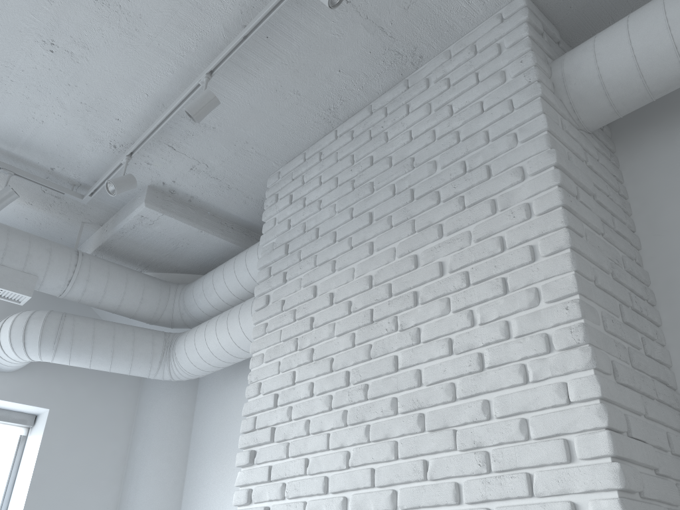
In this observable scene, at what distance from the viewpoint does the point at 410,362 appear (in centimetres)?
205

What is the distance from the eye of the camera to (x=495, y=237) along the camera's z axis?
196 cm

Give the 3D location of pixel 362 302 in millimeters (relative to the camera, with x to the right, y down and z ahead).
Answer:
(91, 189, 2348)

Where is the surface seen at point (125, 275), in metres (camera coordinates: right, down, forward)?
(-1.37, 0.13, 3.76)

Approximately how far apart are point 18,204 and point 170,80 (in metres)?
1.62

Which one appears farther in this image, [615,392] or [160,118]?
[160,118]

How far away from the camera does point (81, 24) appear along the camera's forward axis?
2.48m

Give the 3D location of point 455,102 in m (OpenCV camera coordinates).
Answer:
(0.46, -0.61, 2.36)

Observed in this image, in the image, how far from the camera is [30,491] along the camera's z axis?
3639mm

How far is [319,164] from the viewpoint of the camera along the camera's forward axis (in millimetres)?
2975

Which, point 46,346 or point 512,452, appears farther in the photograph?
point 46,346

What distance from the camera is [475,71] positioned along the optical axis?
2.35 m

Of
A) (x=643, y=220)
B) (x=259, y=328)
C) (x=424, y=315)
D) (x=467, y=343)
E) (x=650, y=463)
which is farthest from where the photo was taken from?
(x=259, y=328)

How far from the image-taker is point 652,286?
2118mm

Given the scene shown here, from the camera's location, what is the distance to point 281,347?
105 inches

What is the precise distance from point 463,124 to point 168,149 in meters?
1.67

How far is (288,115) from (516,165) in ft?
4.31

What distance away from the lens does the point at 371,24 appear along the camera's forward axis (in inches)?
96.5

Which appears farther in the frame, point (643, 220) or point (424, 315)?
point (643, 220)

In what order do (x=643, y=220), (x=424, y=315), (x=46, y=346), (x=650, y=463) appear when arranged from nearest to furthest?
(x=650, y=463)
(x=424, y=315)
(x=643, y=220)
(x=46, y=346)

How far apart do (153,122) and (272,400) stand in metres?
1.53

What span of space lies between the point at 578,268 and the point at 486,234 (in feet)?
1.19

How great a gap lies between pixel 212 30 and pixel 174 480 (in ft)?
9.66
